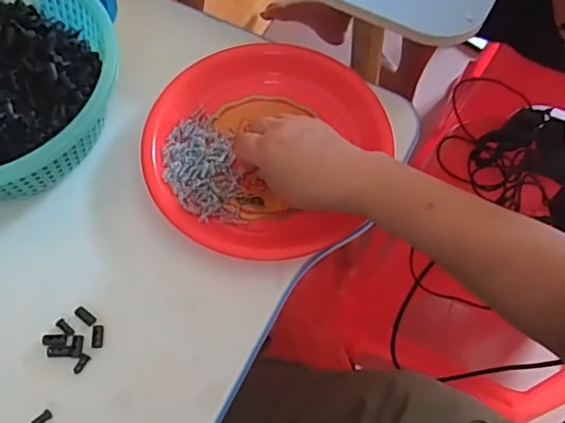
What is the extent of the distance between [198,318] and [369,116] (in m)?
0.250

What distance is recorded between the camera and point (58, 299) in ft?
1.537

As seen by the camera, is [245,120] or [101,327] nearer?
[101,327]

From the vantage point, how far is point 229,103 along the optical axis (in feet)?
1.863

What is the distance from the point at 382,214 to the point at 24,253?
31.7cm

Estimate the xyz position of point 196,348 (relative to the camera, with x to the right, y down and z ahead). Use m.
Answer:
(-0.072, 0.115, 0.454)

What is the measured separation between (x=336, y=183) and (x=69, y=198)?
257 mm

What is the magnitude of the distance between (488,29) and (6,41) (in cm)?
93.2

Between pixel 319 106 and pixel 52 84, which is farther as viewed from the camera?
pixel 319 106

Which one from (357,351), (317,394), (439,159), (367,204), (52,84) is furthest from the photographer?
(357,351)

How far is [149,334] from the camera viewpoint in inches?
18.10

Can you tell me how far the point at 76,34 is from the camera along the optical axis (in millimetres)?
544

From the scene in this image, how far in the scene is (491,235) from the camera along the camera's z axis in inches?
16.12

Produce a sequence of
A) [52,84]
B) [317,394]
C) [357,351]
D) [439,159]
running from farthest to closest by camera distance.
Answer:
[357,351] → [439,159] → [317,394] → [52,84]

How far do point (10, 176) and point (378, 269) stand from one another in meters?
0.736

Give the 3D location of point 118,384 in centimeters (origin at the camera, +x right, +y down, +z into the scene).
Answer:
(-13.4, 14.2, 44.4)

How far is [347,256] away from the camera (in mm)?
1026

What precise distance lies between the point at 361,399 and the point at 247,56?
0.352m

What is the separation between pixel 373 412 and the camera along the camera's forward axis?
19.83 inches

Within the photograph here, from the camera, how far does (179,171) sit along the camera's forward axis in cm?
51.3

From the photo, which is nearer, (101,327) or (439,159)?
(101,327)

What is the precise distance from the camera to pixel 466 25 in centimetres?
52.7

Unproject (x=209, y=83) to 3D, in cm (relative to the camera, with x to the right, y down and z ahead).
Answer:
(-7.3, -12.9, 54.7)
